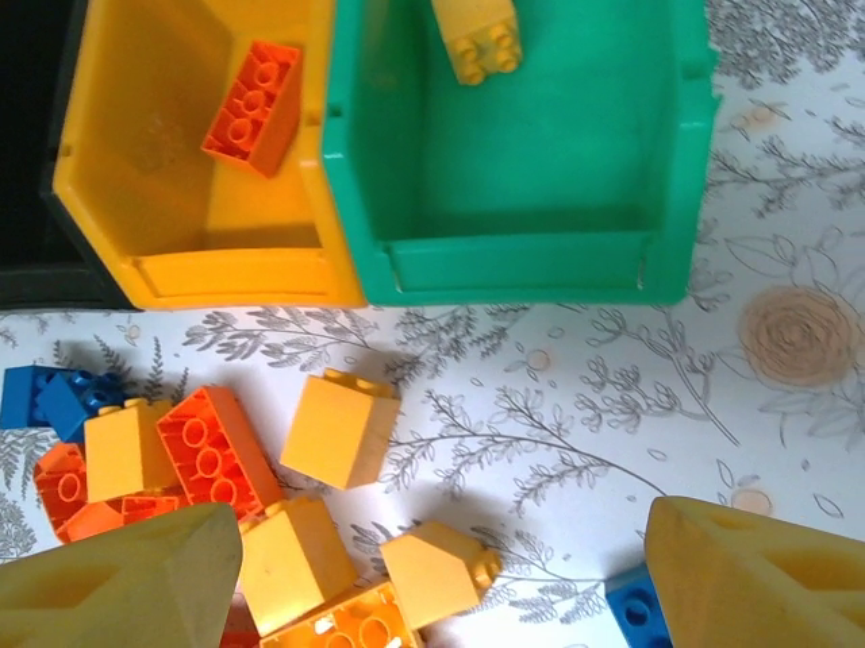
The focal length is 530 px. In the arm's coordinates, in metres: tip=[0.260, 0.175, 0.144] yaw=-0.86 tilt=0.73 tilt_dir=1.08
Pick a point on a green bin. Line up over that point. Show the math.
Green bin: at (519, 265)
Where the gripper would land: (538, 480)
Error right in the image ≈ 0.003 m
Error up in the image ≈ 0.077 m
Image right, in the arm's axes = (cos(yaw), sin(yaw)) = (cos(-0.86), sin(-0.86)) = (0.652, -0.758)
Image up, in the arm's axes = (-sin(yaw), cos(yaw)) = (0.758, 0.652)
Move = error right * image right + error up * image up = 0.003 * (0.652, -0.758) + 0.077 * (0.758, 0.652) = (0.060, 0.048) m
Target = tip + move = (0.260, 0.175) + (0.060, 0.048) = (0.320, 0.223) m
Length of the move = sqrt(0.060^2 + 0.048^2) = 0.077 m
Lined up before the move (within 0.02 m)? 0.077 >= 0.02, so no
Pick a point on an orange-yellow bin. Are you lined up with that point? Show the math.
Orange-yellow bin: at (203, 277)
Where the gripper would land: (538, 480)
Error right in the image ≈ -0.136 m
Error up in the image ≈ 0.088 m
Image right, in the arm's axes = (cos(yaw), sin(yaw)) = (cos(-0.86), sin(-0.86)) = (0.652, -0.758)
Image up, in the arm's axes = (-sin(yaw), cos(yaw)) = (0.758, 0.652)
Move = error right * image right + error up * image up = -0.136 * (0.652, -0.758) + 0.088 * (0.758, 0.652) = (-0.022, 0.160) m
Target = tip + move = (0.260, 0.175) + (-0.022, 0.160) = (0.238, 0.335) m
Length of the move = sqrt((-0.022)^2 + 0.160^2) = 0.162 m
Lined up (within 0.02 m)? 0.162 >= 0.02, so no
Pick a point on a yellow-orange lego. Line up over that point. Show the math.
Yellow-orange lego: at (481, 34)
Where the gripper would land: (538, 480)
Error right in the image ≈ -0.009 m
Error up in the image ≈ 0.184 m
Image right, in the arm's axes = (cos(yaw), sin(yaw)) = (cos(-0.86), sin(-0.86)) = (0.652, -0.758)
Image up, in the arm's axes = (-sin(yaw), cos(yaw)) = (0.758, 0.652)
Move = error right * image right + error up * image up = -0.009 * (0.652, -0.758) + 0.184 * (0.758, 0.652) = (0.134, 0.127) m
Target = tip + move = (0.260, 0.175) + (0.134, 0.127) = (0.394, 0.302) m
Length of the move = sqrt(0.134^2 + 0.127^2) = 0.185 m
Lined up before the move (within 0.02 m)? 0.185 >= 0.02, so no
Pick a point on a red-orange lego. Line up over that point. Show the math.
Red-orange lego: at (252, 105)
Where the gripper would land: (538, 480)
Error right in the image ≈ -0.131 m
Error up in the image ≈ 0.184 m
Image right, in the arm's axes = (cos(yaw), sin(yaw)) = (cos(-0.86), sin(-0.86)) = (0.652, -0.758)
Image up, in the arm's axes = (-sin(yaw), cos(yaw)) = (0.758, 0.652)
Move = error right * image right + error up * image up = -0.131 * (0.652, -0.758) + 0.184 * (0.758, 0.652) = (0.054, 0.219) m
Target = tip + move = (0.260, 0.175) + (0.054, 0.219) = (0.314, 0.394) m
Length of the move = sqrt(0.054^2 + 0.219^2) = 0.226 m
Lined up before the move (within 0.02 m)? 0.226 >= 0.02, so no
